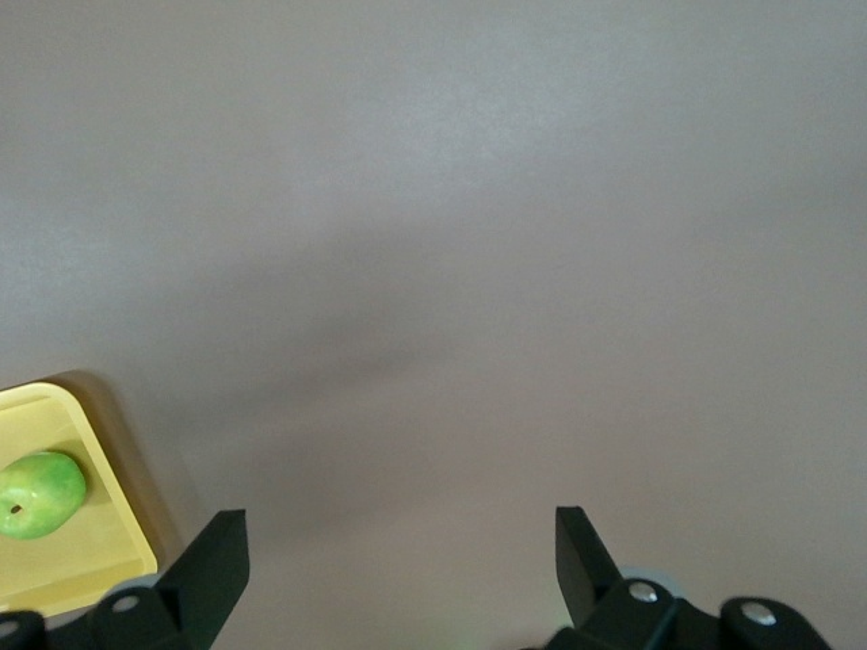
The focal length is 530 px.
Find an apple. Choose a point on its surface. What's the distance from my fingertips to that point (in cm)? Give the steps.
Where the fingertips would meet: at (402, 517), depth ≈ 16.4 cm
Apple: at (38, 493), depth ≈ 50.9 cm
Forward = object depth - fingertip depth = 50.9 - 16.4 = 34.5 cm
Right of the fingertips ≈ -37.9 cm
Down from the fingertips ≈ 10.4 cm
Straight-line distance = sqrt(forward^2 + right^2 + down^2) = sqrt(34.5^2 + (-37.9)^2 + 10.4^2) = 52.3 cm
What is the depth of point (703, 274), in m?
0.565
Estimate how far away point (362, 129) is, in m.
0.505
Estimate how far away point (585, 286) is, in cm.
56.1
